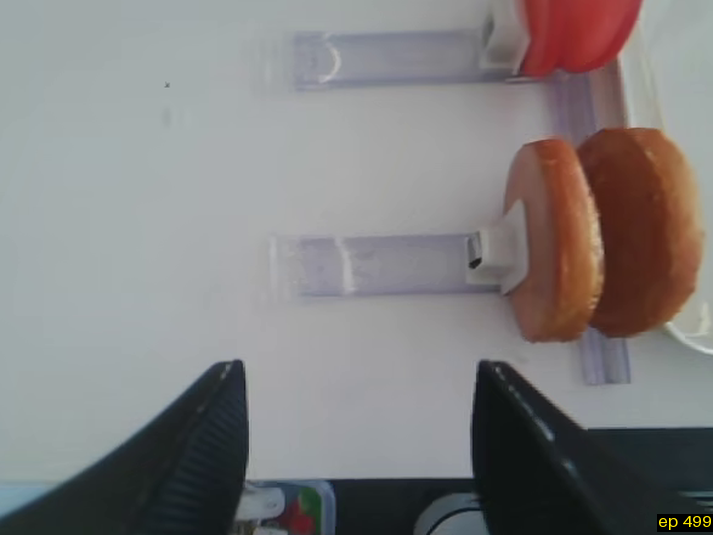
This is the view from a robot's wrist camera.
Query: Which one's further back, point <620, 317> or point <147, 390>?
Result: point <147, 390>
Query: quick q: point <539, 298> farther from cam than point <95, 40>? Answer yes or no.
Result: no
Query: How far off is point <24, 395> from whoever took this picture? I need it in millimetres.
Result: 326 millimetres
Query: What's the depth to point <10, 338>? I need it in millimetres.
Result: 331 millimetres
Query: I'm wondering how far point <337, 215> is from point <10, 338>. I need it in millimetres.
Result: 192 millimetres
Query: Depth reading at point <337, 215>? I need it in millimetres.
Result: 338 millimetres
